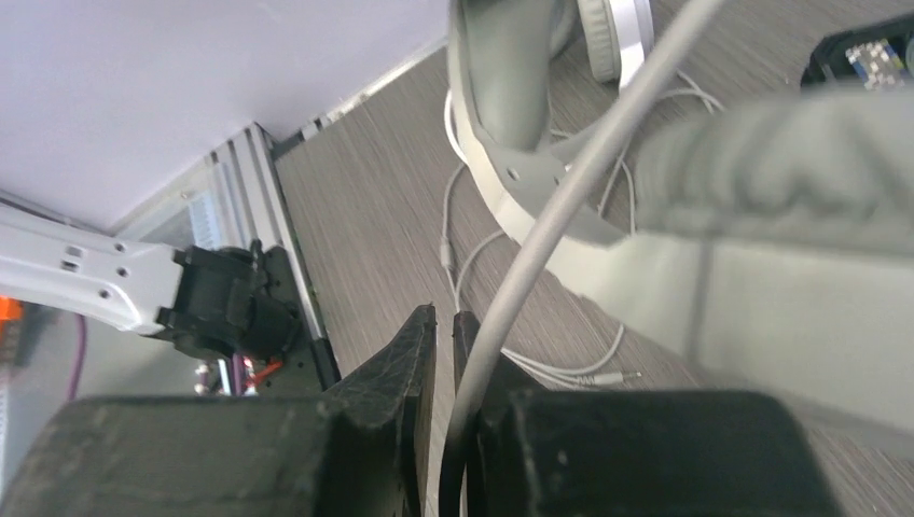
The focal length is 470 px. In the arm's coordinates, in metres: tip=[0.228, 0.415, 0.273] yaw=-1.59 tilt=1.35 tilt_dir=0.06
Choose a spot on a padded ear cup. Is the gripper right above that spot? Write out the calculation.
Padded ear cup: pixel (598, 27)
Where the gripper would land: (559, 421)
Gap right in the picture ~ 0.078 m
Gap up in the picture ~ 0.297 m
Picture right, in the arm's axes = (cos(yaw), sin(yaw)) = (cos(-1.59), sin(-1.59)) = (-0.019, -1.000)
Picture up, in the arm's axes = (-sin(yaw), cos(yaw)) = (1.000, -0.019)
Move = gap right * picture right + gap up * picture up = 0.078 * (-0.019, -1.000) + 0.297 * (1.000, -0.019) = (0.296, -0.084) m
Target = tip + move = (0.228, 0.415) + (0.296, -0.084) = (0.524, 0.331) m
Distance to move = sqrt(0.296**2 + (-0.084)**2) = 0.308 m
Lined up (within 0.02 m)? 0.308 >= 0.02, so no
